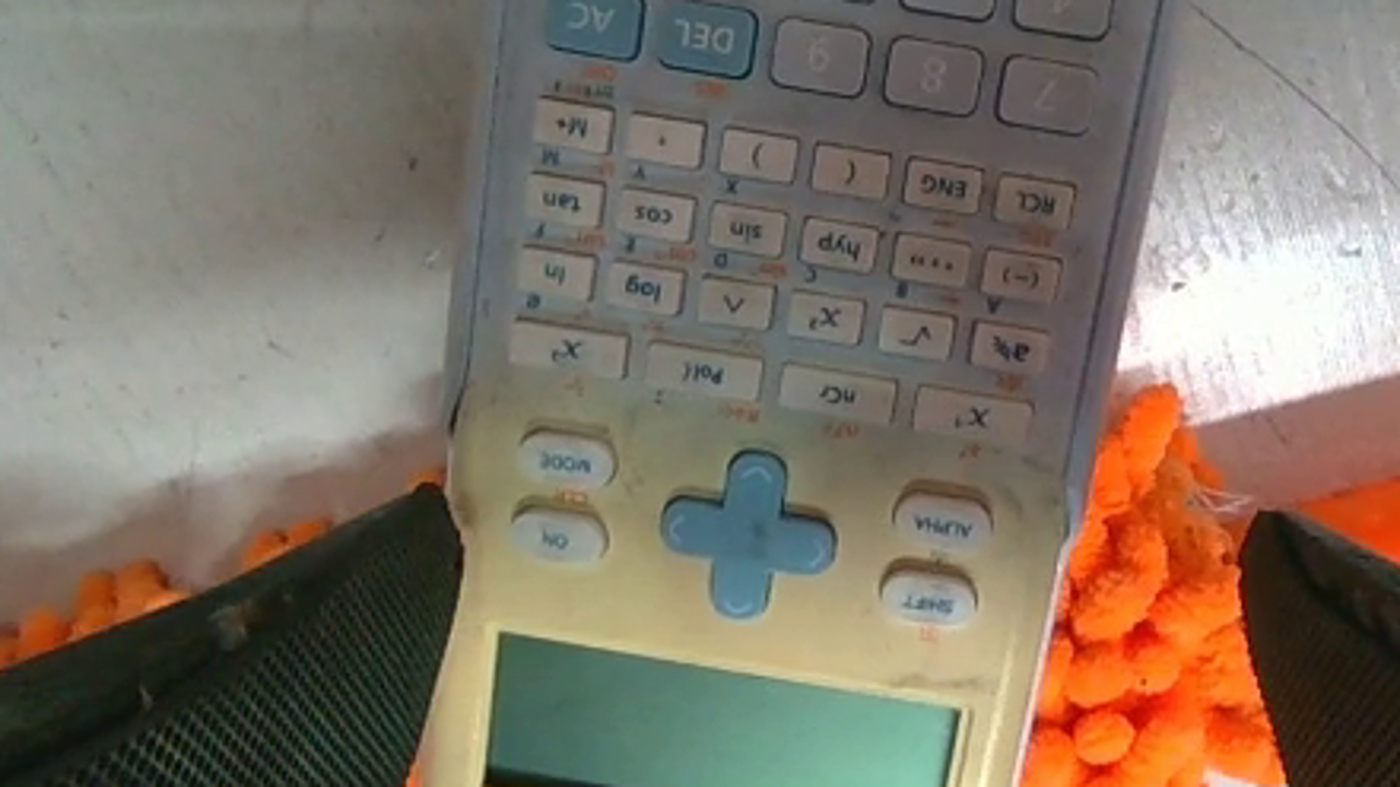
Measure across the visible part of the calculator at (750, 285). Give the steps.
Physical size ≈ 7.8 cm
Edges: (468, 245), (1115, 338)
Apparent size = √((1115 − 468)² + (338 − 245)²) = 654 px
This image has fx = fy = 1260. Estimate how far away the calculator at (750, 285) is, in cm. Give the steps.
Distance = focal length × physical size / apparent size = 1260 × 7.8 / 654 = 15.0 cm
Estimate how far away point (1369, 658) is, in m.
0.102
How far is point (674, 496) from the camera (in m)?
0.155
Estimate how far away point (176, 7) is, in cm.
16.6
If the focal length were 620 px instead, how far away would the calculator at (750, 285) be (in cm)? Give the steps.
Distance = focal length × physical size / apparent size = 620 × 7.8 / 654 = 7.4 cm
